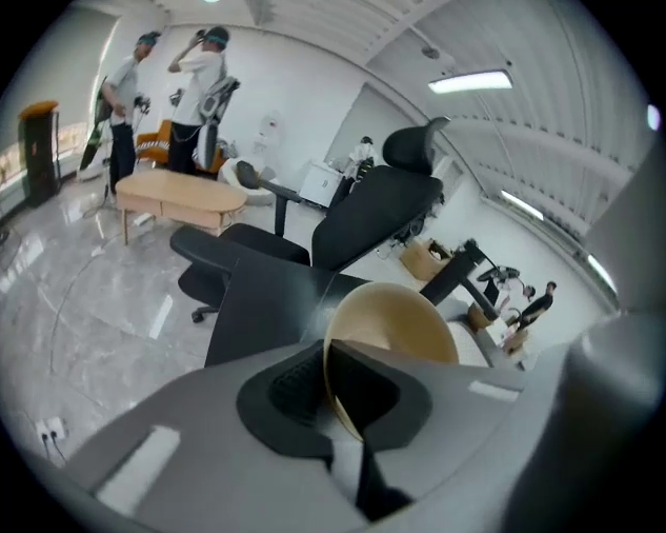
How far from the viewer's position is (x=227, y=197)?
926 mm

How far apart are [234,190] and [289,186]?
196.7cm

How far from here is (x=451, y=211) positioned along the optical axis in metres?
3.472

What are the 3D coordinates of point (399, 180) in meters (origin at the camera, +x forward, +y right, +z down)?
(0.407, 0.192, -0.247)

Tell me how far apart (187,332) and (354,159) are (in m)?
2.737

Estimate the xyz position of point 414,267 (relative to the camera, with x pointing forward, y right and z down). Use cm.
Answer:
(260.9, 141.1, 1.3)

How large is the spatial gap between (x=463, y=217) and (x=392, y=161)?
4491 mm

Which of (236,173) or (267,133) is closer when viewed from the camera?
(236,173)

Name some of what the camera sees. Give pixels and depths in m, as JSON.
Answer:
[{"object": "bowl", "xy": [402, 327], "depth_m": 0.144}]

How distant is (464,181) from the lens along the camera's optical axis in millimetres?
3091

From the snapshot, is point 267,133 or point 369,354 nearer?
point 369,354

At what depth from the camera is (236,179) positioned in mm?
1722

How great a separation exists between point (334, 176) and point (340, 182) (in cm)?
16.5

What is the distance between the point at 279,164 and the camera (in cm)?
246.5

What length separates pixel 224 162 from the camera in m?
1.865

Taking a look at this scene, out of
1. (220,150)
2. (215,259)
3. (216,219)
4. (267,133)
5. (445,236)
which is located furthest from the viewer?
(445,236)

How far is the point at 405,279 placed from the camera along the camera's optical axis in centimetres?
234.4

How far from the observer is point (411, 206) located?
0.303 meters
